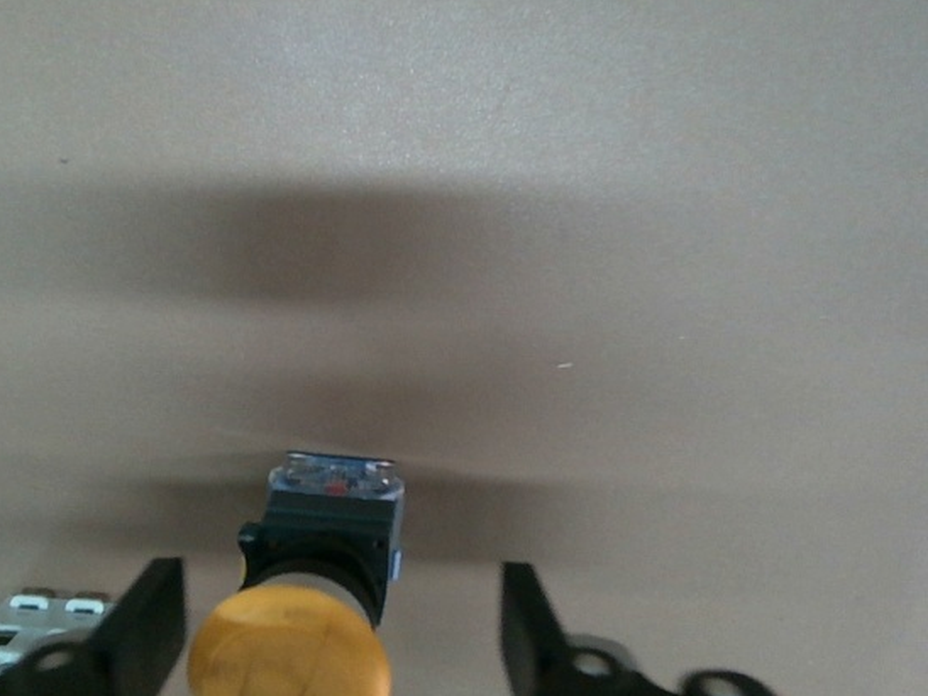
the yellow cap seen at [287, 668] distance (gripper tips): 4.6 centimetres.
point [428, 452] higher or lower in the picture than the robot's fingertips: Higher.
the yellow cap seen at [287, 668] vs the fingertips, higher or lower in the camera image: Lower.
